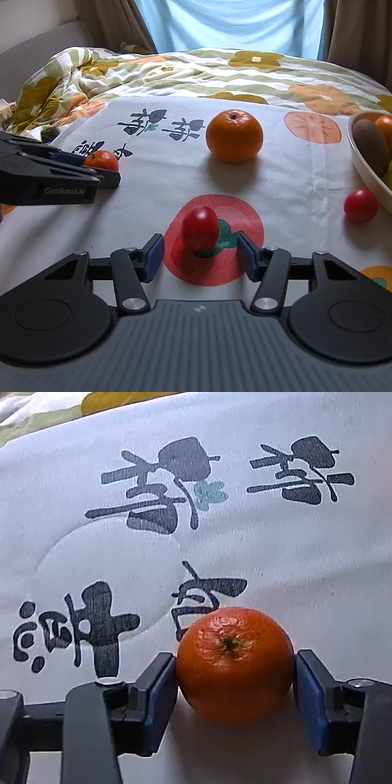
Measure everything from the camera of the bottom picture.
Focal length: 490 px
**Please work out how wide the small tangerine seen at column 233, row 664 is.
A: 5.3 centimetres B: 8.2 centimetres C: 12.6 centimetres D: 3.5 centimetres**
D

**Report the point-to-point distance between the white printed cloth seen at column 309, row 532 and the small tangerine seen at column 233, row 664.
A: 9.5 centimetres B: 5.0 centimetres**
A

